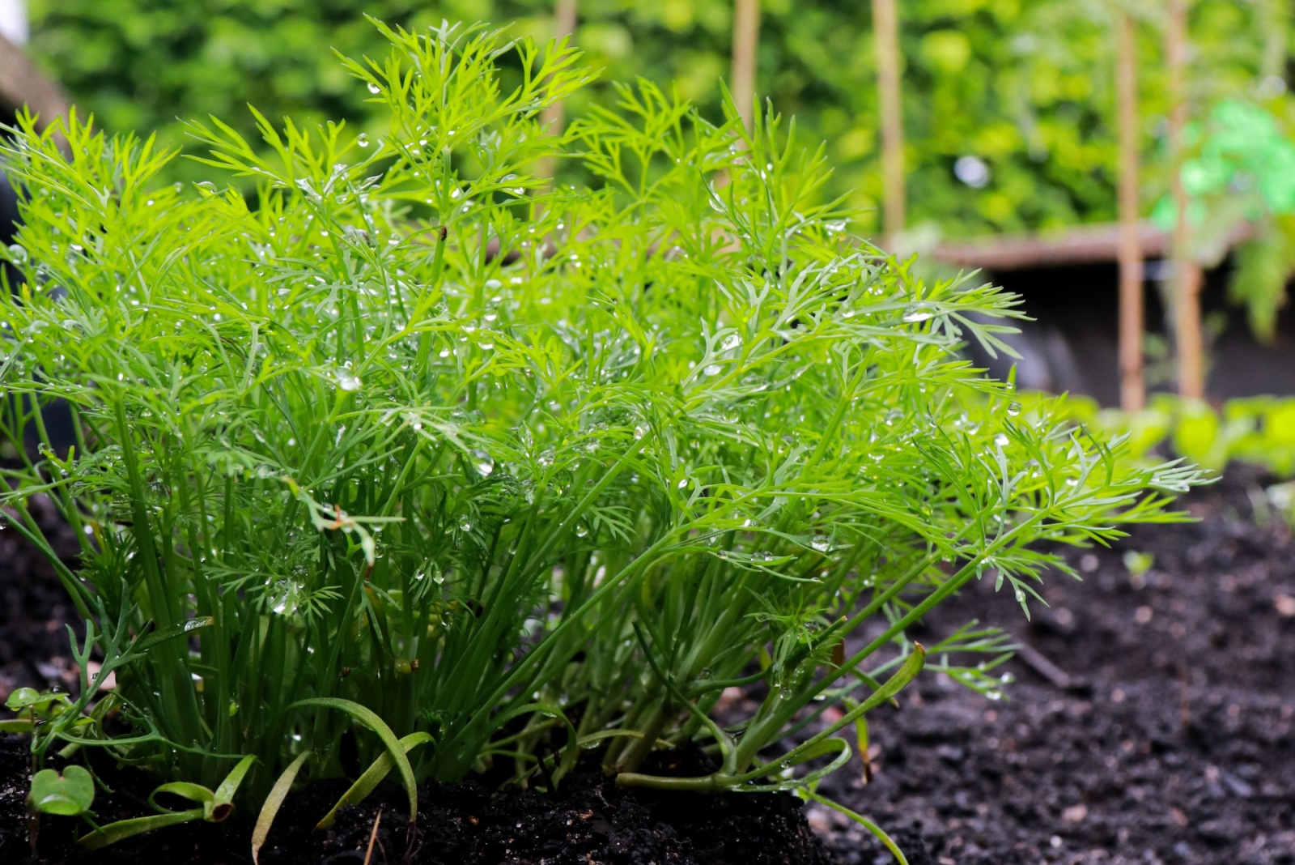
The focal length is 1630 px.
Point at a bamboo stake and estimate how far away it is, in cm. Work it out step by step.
Location: (1131, 215)
Opposite edges: (1123, 13), (1135, 410)
Size in pixels = sqrt((1135 - 1123)**2 + (410 - 13)**2) = 397 px
True size ~ 26.2 cm
Depth = focal length * true size / size in pixels = 1630 * 26.2 / 397 = 107.6 cm
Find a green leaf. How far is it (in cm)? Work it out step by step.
Location: (382, 735)
Opposite edges: (332, 696), (418, 817)
Size in pixels = sqrt((418 - 332)**2 + (817 - 696)**2) = 148 px
True size ~ 4.0 cm
Depth = focal length * true size / size in pixels = 1630 * 4.0 / 148 = 44.1 cm
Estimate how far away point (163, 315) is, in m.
0.44
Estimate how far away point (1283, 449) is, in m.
0.98
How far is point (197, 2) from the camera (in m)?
1.47
